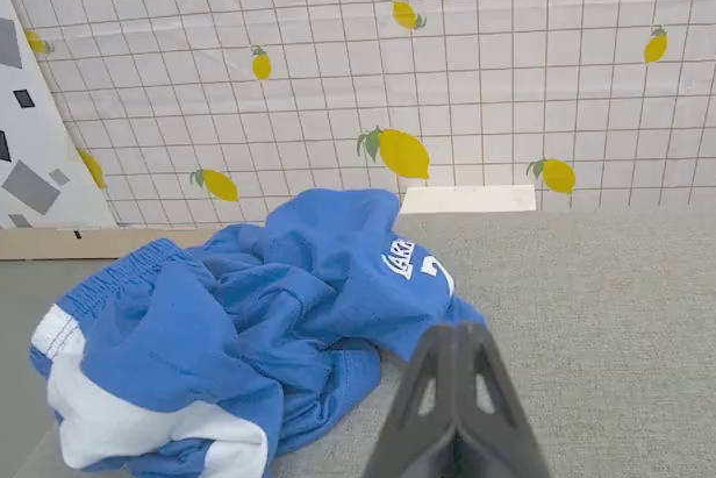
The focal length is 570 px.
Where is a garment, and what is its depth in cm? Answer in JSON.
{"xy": [206, 355], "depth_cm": 23.8}
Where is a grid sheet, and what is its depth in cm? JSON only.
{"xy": [525, 76], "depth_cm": 84.9}
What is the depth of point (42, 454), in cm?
31.8
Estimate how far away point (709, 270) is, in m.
0.359
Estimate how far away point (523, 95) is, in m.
0.866
